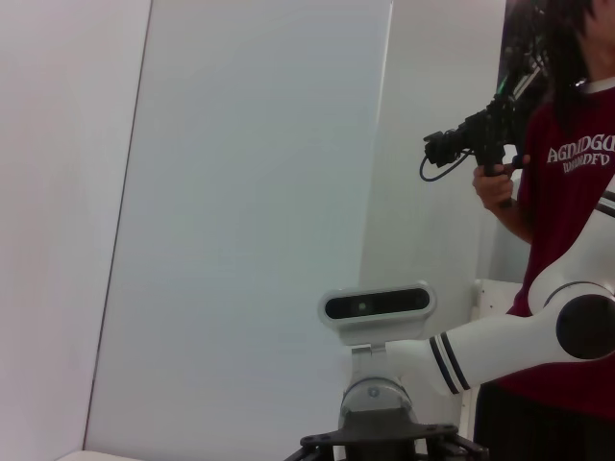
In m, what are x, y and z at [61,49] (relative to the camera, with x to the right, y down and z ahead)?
(-0.297, -0.228, 0.731)

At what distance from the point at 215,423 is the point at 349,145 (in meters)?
0.48

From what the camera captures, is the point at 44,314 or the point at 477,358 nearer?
the point at 477,358

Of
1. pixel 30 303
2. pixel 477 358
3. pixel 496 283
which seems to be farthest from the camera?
pixel 496 283

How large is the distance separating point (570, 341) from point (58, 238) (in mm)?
611

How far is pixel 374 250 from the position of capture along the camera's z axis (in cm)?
176.9

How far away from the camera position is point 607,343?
0.51m

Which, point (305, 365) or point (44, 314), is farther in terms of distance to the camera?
point (305, 365)

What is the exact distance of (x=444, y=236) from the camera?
1800mm

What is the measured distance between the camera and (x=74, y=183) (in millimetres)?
791

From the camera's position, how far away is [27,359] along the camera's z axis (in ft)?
2.40

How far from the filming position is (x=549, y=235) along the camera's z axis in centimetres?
105.7

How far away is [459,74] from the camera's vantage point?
1.94m

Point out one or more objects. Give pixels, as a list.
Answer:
- dark red shirt (567, 240)

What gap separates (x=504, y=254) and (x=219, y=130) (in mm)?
1346

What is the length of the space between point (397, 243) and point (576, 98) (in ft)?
2.67

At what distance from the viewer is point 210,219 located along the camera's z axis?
935 millimetres

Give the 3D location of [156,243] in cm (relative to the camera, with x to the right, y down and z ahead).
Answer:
(-23.0, 1.6, 93.2)
